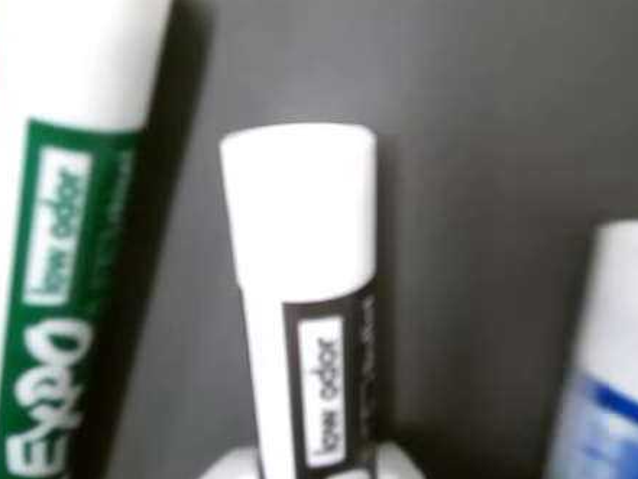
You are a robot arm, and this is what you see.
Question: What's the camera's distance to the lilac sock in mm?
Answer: Not in frame.

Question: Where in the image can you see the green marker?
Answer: (58, 251)

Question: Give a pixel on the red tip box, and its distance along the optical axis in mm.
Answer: Not visible.

